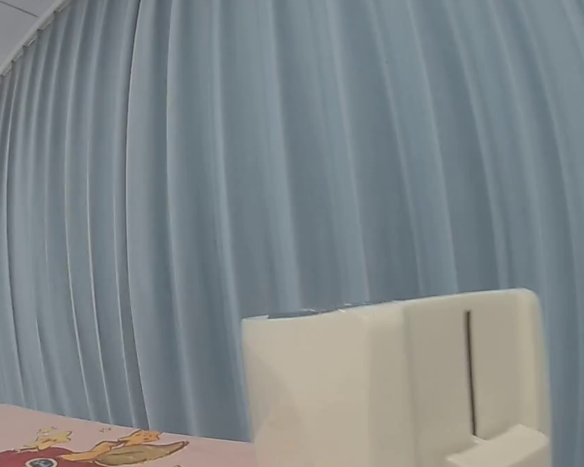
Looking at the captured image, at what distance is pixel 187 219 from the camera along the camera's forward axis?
115.5cm

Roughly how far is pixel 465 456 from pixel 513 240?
0.751 m

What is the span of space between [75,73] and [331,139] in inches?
57.74

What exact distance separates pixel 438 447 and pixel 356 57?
102.0cm

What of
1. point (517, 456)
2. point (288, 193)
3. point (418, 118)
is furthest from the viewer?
point (288, 193)

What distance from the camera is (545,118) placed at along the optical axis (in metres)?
0.723

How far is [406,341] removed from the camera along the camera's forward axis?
12.2 cm

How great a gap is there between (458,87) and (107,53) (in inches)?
58.53

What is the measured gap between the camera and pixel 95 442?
434 millimetres

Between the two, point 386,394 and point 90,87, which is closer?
point 386,394

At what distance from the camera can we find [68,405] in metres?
1.446

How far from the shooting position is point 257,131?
1.062 meters

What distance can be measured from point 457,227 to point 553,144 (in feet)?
1.009

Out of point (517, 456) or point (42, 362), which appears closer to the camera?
point (517, 456)

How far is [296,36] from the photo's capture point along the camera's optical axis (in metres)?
1.063

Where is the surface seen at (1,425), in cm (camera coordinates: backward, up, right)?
(-54.5, -34.1, -59.9)

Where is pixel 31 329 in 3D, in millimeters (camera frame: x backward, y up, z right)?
(-1663, -434, -1407)

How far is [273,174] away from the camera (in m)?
1.007

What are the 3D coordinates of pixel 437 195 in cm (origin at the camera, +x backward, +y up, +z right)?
(-78.8, 9.6, 32.5)

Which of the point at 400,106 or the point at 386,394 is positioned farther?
the point at 400,106

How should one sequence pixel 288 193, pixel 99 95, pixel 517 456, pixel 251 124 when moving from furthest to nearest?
pixel 99 95
pixel 251 124
pixel 288 193
pixel 517 456

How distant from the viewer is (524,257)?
2.308 ft

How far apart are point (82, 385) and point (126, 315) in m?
0.535
